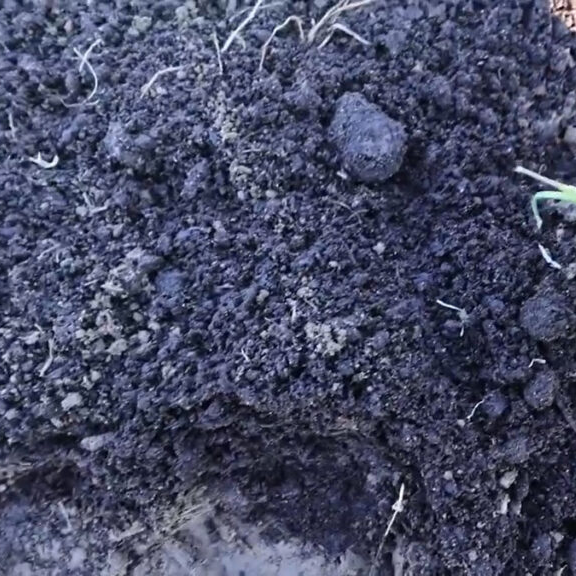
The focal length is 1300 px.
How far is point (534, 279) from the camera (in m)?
0.68
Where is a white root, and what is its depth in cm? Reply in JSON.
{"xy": [88, 68], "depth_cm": 72.5}
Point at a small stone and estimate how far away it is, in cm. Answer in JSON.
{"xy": [366, 139], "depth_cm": 68.7}
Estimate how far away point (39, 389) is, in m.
0.68
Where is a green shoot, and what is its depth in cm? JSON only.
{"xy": [568, 196], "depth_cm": 66.6}
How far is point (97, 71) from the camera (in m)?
0.72
